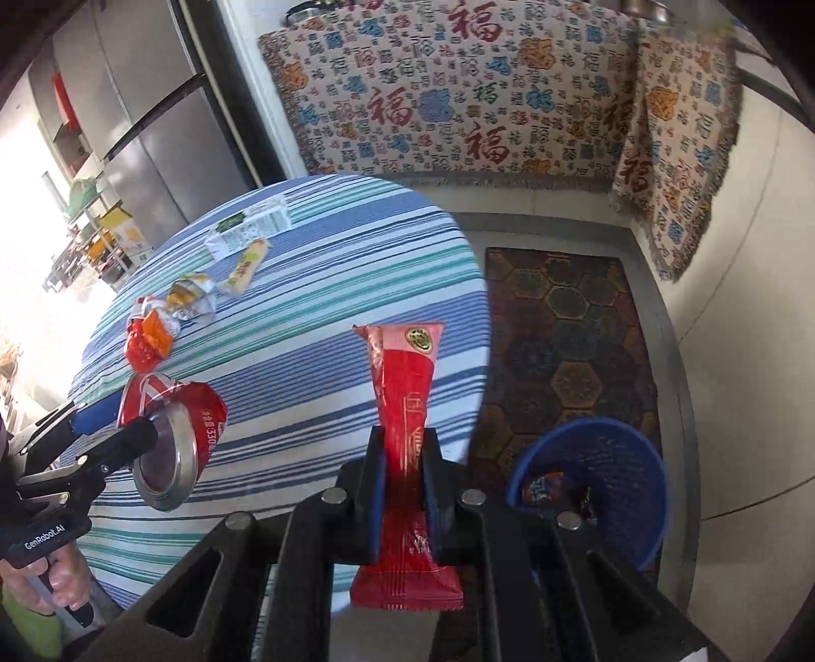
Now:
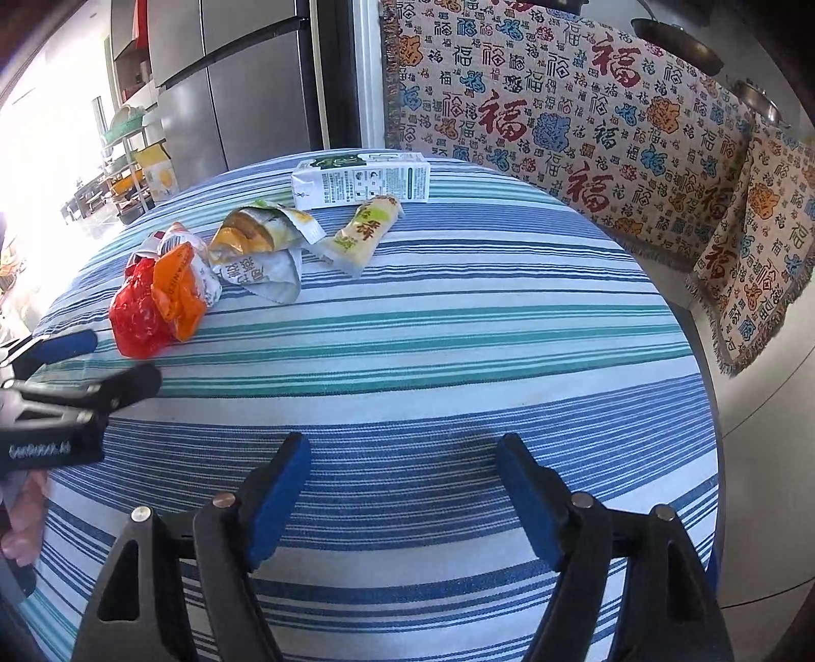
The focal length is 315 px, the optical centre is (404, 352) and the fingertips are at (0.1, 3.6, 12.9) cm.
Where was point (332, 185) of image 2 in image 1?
[230, 240]
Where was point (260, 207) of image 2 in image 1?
[183, 279]
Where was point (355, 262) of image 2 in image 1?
[238, 291]
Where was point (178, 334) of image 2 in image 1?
[162, 354]
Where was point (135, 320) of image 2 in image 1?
[140, 353]
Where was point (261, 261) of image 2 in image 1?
[195, 305]
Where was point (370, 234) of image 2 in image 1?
[244, 272]
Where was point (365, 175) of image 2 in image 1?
[246, 228]
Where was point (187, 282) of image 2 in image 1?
[160, 328]
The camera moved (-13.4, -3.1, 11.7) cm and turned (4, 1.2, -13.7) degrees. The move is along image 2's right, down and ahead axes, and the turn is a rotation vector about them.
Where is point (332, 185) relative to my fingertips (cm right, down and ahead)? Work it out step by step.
In image 1: (230, 240)
Lens distortion: too large to triangulate
Depth by eye ≈ 23.2 cm
Right of the camera ≈ -6.0 cm
Down from the camera ≈ -14.0 cm
Offset = (right, down, depth) − fingertips = (-6.0, -14.0, 23.2) − (0.1, 3.6, 12.9) = (-6.1, -17.6, 10.3) cm
Is that point where the fingertips would close? no
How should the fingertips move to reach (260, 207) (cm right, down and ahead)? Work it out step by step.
In image 1: (183, 279)
Lens distortion: too large to triangulate
Depth by eye ≈ 14.7 cm
Right of the camera ≈ -7.9 cm
Down from the camera ≈ -8.0 cm
Offset = (right, down, depth) − fingertips = (-7.9, -8.0, 14.7) − (0.1, 3.6, 12.9) = (-8.0, -11.6, 1.8) cm
Is that point where the fingertips would close? no
